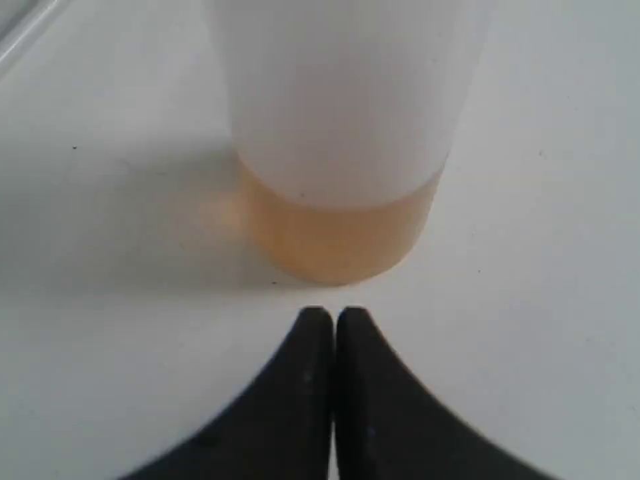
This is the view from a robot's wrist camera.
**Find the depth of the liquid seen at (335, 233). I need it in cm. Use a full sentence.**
The camera sees the liquid seen at (335, 233) at a depth of 19.0 cm.

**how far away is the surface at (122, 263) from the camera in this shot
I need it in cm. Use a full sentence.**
Along the camera's viewing axis, the surface at (122, 263) is 22.8 cm out.

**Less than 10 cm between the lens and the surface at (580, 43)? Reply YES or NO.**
NO.

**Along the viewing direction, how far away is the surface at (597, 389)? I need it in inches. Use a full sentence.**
Measured from the camera, the surface at (597, 389) is 8.4 in away.

